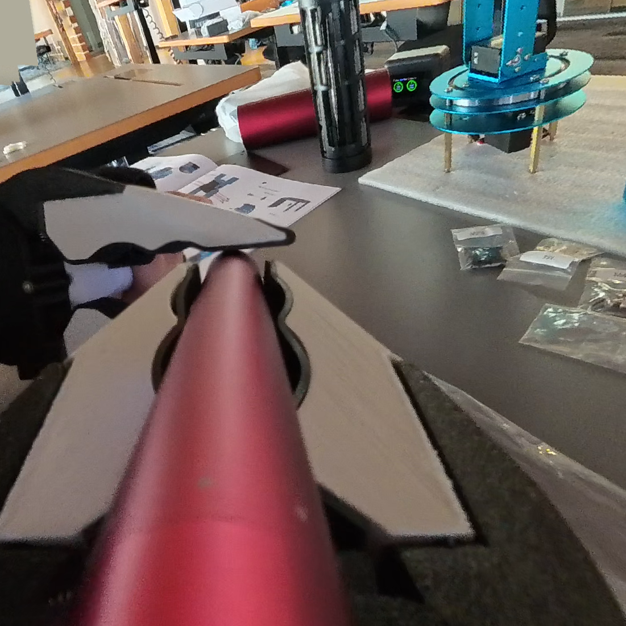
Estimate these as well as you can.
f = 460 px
### What's the as-the-crow-flies distance from the surface at (404, 91) to the red screwdriver at pixel (223, 450) in centimetres? Number only.
68.6

### What's the as-the-crow-flies distance from the black cylinder at pixel (338, 72) to the red tube at pixel (282, 119) in centimetres? Number only.
16.3

### What's the as-the-crow-flies distance from the booklet at pixel (247, 193) to the surface at (396, 468) in centimetres? Number only.
49.1

### What's the as-the-crow-flies distance from the surface at (214, 518) to the surface at (90, 104) in centimetres? Number only.
157.9

### What's the as-the-crow-flies distance from the surface at (410, 261) to the surface at (529, 5) in centimetres? Number only.
20.9

### Between the black cylinder at pixel (338, 72) and the red screwdriver at pixel (223, 450), which is at greater depth?
black cylinder

### Estimate the camera's range to the booklet at pixel (247, 193). Report lengths in centimetres. Number only.
52.9

